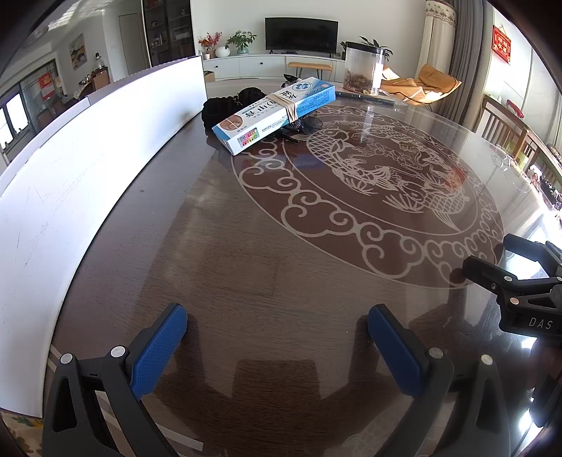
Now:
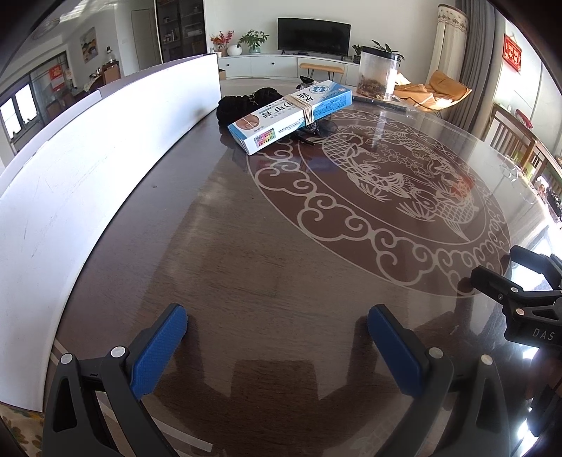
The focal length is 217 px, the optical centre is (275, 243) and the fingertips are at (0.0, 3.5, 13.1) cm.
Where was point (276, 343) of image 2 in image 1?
[261, 341]
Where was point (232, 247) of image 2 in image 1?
[216, 247]
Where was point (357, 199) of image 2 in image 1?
[342, 194]
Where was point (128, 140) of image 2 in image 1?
[114, 146]
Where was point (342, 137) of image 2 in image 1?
[328, 133]
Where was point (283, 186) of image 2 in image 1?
[267, 185]
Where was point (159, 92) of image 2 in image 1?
[144, 97]
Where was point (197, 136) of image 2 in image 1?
[183, 139]
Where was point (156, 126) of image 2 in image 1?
[142, 130]
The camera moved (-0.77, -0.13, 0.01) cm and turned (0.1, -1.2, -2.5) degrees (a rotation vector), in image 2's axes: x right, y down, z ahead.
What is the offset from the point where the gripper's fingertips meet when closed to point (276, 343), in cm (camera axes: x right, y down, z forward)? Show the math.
In image 1: (261, 341)
Lens distortion: small
Without the rotation = (261, 341) rotated by (-0.1, 1.2, 2.5) degrees = (261, 341)
Disparity in x = 261 − 276 = -15 px
Pixels from centre = 261 − 275 = -14 px
Depth = (focal length × move right − pixels from centre × move ahead) ÷ disparity = (217 × (-0.77) − (-14) × 0.01) ÷ (-15) = (-167.09 − (-0.14)) ÷ (-15) = -166.95 ÷ (-15) = 11.1 cm
Right of the camera ≈ 0.0 cm
Down from the camera ≈ 5.5 cm
Offset = (right, down, depth) − fingertips = (0.0, 5.5, 11.1) − (0.0, 3.5, 13.1) = (0.0, 2.0, -2.0) cm
Is that point where the fingertips would close? maybe
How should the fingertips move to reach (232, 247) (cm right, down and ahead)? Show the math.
In image 1: (216, 247)
Lens distortion: too large to triangulate
Estimated depth ≈ 14.2 cm
Right of the camera = (x − centre x) × depth ÷ focal length = (232 − 275) × 14.2 ÷ 217 = -2.8 cm
Down from the camera = (y − centre y) × depth ÷ focal length = (247 − 243) × 14.2 ÷ 217 = 0.3 cm
Offset = (right, down, depth) − fingertips = (-2.8, 0.3, 14.2) − (0.0, 3.5, 13.1) = (-2.8, -3.2, 1.1) cm
Is that point where the fingertips would close? no
